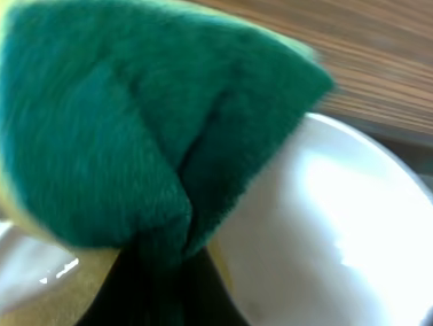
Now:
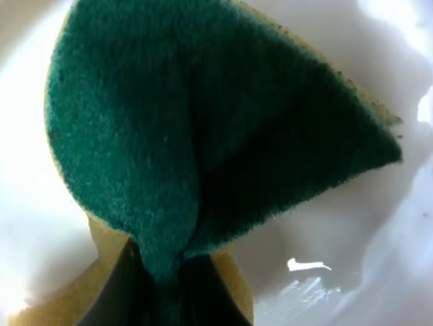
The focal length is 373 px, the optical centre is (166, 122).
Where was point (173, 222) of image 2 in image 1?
moved
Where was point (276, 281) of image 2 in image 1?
out of view
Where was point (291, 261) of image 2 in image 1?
out of view
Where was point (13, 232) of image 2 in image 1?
out of view
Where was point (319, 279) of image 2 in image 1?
out of view
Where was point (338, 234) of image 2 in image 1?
out of view
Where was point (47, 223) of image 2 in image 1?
out of view
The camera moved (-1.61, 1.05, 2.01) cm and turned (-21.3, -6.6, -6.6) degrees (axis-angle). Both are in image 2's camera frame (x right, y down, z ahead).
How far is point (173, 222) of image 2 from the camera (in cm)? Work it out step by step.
Same point in image 1: it moved, so can't triangulate
Depth by eye ≈ 8.3 cm
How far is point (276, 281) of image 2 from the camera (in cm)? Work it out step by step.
Same point in image 1: out of view, so can't triangulate
Depth by eye ≈ 13.0 cm
